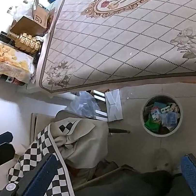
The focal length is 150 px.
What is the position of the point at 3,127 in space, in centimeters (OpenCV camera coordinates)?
(-58.6, 15.9, 76.9)

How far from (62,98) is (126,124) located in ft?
1.793

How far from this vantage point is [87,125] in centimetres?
77.8

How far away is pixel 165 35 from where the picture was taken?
38.7 cm

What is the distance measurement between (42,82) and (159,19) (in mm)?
550

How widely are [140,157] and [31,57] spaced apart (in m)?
0.997

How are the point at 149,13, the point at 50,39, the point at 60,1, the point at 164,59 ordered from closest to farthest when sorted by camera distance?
the point at 164,59
the point at 149,13
the point at 50,39
the point at 60,1

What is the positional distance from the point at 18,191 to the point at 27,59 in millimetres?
780

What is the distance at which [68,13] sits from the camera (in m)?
0.716

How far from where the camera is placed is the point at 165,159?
2.898ft

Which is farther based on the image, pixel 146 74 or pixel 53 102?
pixel 53 102

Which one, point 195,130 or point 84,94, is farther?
point 84,94

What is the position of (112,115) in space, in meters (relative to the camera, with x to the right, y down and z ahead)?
(0.119, 0.139, 1.224)

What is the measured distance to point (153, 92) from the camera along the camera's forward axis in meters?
1.100

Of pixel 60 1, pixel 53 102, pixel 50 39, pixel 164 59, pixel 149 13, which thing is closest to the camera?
pixel 164 59

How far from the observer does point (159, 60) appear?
1.245ft

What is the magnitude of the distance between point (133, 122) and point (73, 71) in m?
0.744

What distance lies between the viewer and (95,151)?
0.762 m

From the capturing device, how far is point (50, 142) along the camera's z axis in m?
0.738

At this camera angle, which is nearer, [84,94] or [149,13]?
[149,13]

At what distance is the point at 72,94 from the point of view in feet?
3.929

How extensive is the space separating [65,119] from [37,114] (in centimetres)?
23.9

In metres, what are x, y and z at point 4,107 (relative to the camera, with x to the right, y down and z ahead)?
(-0.581, 0.043, 0.793)
